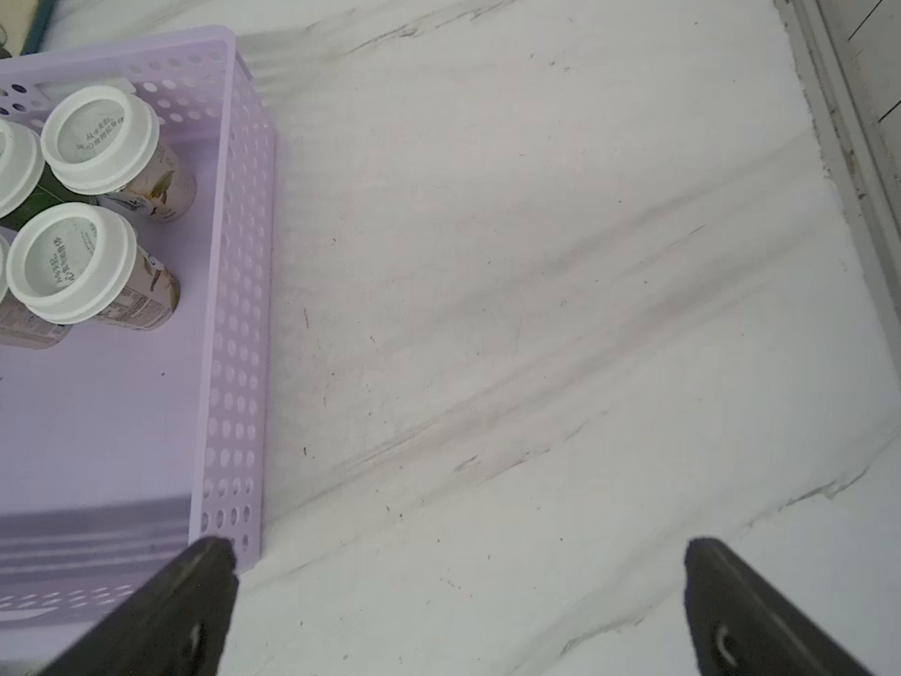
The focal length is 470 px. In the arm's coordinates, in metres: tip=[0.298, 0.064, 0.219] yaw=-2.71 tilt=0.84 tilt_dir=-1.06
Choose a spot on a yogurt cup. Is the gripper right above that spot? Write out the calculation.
Yogurt cup: pixel (107, 152)
Spot straight below the gripper: (486, 515)
Offset right in the picture ≈ -0.234 m
Offset up in the picture ≈ 0.195 m
Picture right, in the arm's axes = (cos(yaw), sin(yaw)) = (cos(-2.71), sin(-2.71)) = (-0.908, -0.418)
Picture up, in the arm's axes = (-sin(yaw), cos(yaw)) = (0.418, -0.908)
Move = offset right · picture right + offset up · picture up = -0.234 · (-0.908, -0.418) + 0.195 · (0.418, -0.908) = (0.294, -0.079) m
New position = tip + move = (0.298, 0.064) + (0.294, -0.079) = (0.592, -0.015) m
Length of the move = √(0.294² + (-0.079)²) = 0.304 m
Lined up (within 0.02 m)? 0.304 ≥ 0.02, so no
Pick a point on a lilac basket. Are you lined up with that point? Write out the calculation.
Lilac basket: pixel (13, 478)
Spot straight below the gripper: (486, 515)
Offset right in the picture ≈ -0.323 m
Offset up in the picture ≈ 0.016 m
Picture right, in the arm's axes = (cos(yaw), sin(yaw)) = (cos(-2.71), sin(-2.71)) = (-0.908, -0.418)
Picture up, in the arm's axes = (-sin(yaw), cos(yaw)) = (0.418, -0.908)
Move = offset right · picture right + offset up · picture up = -0.323 · (-0.908, -0.418) + 0.016 · (0.418, -0.908) = (0.300, 0.120) m
New position = tip + move = (0.298, 0.064) + (0.300, 0.120) = (0.598, 0.184) m
Length of the move = √(0.300² + 0.120²) = 0.323 m
Lined up (within 0.02 m)? 0.323 ≥ 0.02, so no
